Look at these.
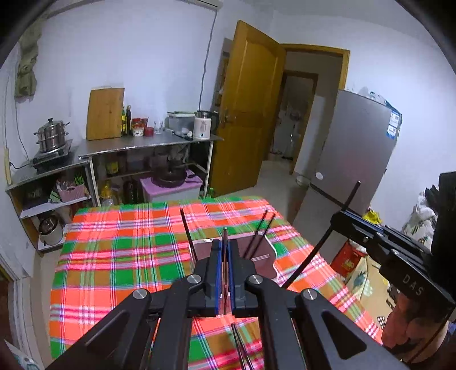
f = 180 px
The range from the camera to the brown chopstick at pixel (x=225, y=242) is 117mm.
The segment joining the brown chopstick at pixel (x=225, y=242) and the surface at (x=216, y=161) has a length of 1647mm.
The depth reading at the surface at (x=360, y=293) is 625mm.
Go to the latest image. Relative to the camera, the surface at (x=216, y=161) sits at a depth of 1712mm.
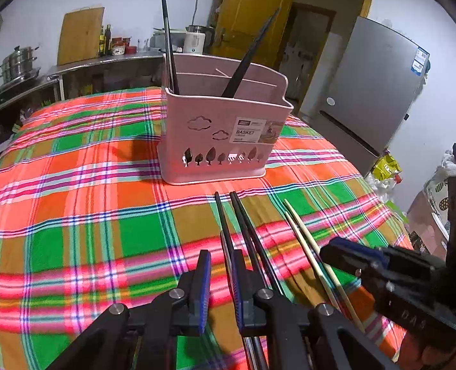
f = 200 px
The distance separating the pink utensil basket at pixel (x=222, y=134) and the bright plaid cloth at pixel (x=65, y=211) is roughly 194mm.
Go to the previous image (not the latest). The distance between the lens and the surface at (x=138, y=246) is 402mm.
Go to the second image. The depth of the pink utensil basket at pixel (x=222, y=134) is 210mm.
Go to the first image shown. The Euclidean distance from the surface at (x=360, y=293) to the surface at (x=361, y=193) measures 649mm.
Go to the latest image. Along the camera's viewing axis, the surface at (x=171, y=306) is 65mm out.
